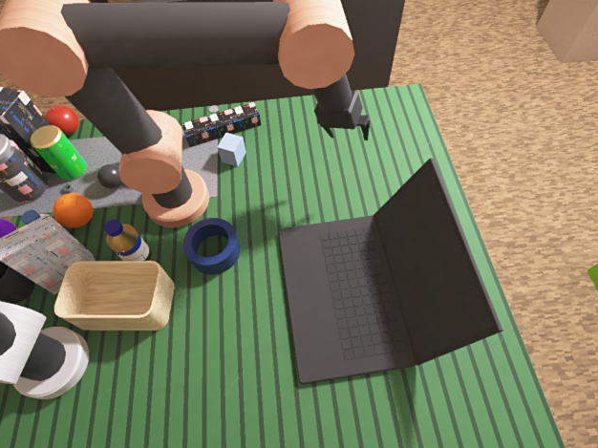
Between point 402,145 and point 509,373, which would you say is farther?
point 402,145

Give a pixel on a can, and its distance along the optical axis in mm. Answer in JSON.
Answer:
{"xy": [58, 152], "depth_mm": 890}

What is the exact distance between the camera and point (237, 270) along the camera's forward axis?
2.740ft

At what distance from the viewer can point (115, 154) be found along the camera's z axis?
1005 mm

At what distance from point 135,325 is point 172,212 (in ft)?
0.810

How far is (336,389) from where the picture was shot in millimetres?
713

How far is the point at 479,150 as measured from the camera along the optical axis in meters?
2.006

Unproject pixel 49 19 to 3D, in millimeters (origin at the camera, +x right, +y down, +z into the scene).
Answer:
(-312, -256, 504)

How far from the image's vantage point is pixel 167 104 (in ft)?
4.609

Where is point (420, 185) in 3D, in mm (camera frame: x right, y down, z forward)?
(226, -71, 744)

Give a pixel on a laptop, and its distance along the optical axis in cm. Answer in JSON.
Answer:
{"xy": [384, 286], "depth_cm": 79.3}

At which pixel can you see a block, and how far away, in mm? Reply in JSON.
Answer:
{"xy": [231, 149], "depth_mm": 929}

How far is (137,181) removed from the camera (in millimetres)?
754

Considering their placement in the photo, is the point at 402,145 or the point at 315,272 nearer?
the point at 315,272

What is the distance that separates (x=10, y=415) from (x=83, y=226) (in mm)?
381

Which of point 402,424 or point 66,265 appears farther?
point 66,265

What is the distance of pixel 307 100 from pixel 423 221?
519 mm

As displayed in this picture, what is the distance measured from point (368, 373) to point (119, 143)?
59.1 centimetres

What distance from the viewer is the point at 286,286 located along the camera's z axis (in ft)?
2.633

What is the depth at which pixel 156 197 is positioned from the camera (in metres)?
0.846
